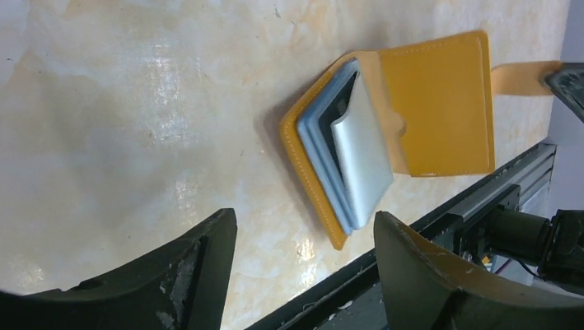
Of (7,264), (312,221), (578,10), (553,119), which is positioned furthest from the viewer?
(553,119)

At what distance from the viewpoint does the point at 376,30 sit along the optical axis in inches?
9.55

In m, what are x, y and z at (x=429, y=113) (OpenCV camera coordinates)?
(0.089, -0.033, 0.228)

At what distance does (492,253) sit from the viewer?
0.452m

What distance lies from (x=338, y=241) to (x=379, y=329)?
145mm

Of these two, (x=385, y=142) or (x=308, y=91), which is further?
(x=385, y=142)

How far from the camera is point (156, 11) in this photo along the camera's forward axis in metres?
0.148

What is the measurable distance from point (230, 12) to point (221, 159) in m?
0.070

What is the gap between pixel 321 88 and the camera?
0.206 meters

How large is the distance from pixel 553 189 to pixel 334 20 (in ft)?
2.214

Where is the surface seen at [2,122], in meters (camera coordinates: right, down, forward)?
(-0.098, -0.014, 0.122)

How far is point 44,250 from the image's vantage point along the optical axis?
136 mm

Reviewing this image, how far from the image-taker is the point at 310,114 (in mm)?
191

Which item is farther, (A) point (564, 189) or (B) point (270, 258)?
(A) point (564, 189)

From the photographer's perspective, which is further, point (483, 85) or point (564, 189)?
point (564, 189)

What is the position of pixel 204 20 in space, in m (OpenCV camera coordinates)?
(-0.039, -0.065, 0.162)

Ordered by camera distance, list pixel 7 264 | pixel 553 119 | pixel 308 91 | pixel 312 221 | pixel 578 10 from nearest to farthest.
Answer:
pixel 7 264 < pixel 308 91 < pixel 312 221 < pixel 578 10 < pixel 553 119

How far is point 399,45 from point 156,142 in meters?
0.191

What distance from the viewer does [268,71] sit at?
0.190 meters

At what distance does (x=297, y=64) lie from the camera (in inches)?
7.99

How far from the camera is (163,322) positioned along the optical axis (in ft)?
0.246

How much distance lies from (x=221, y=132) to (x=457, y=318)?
0.139 m

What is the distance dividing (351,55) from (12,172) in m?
0.181
